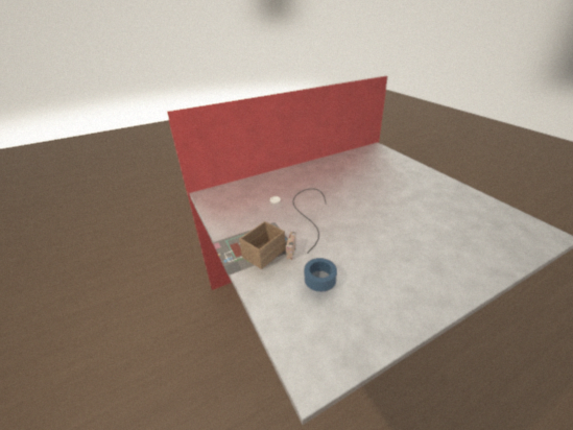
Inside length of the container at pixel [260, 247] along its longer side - 5.1 in
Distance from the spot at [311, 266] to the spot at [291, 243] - 4.7 in
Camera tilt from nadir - 54°
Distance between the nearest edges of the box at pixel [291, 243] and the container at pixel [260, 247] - 0.6 in
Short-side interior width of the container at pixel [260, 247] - 3.8 in
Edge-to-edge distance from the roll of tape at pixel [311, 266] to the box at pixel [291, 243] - 3.2 in
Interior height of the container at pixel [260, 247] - 3.5 in
